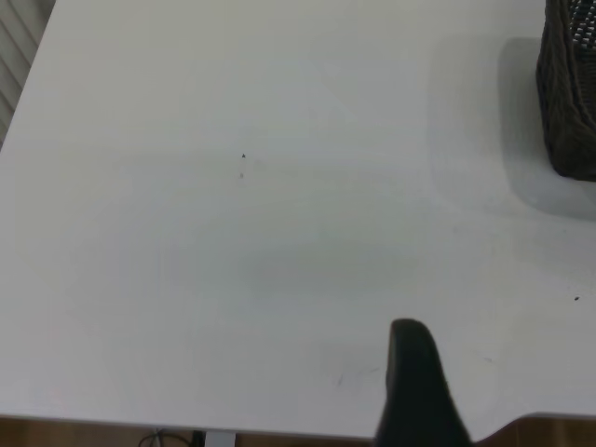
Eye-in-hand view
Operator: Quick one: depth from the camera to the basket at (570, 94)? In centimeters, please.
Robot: about 42.1 cm
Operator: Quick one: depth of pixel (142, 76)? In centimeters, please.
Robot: about 54.8 cm
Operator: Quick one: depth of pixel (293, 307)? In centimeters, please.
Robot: about 44.4 cm
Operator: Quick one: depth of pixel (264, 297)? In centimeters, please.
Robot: about 44.8 cm
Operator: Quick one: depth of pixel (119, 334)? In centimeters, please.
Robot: about 43.3 cm
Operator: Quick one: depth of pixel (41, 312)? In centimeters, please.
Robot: about 44.0 cm
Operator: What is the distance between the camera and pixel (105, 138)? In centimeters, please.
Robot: about 51.4 cm
